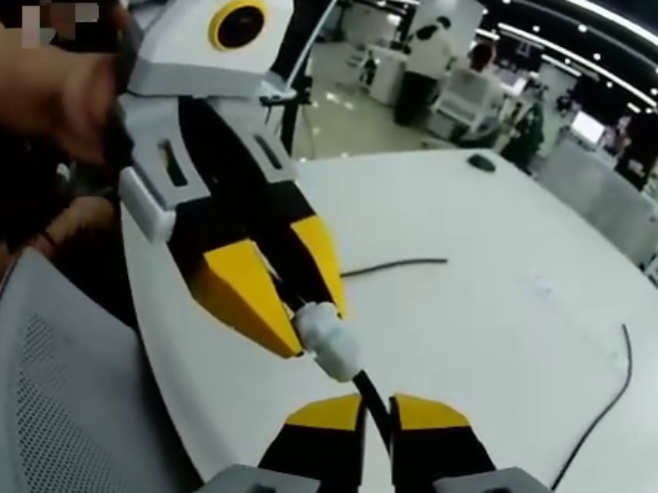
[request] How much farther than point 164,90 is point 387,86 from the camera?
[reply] 3.45 m
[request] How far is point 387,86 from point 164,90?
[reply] 4.05 m
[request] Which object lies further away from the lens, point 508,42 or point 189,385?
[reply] point 508,42
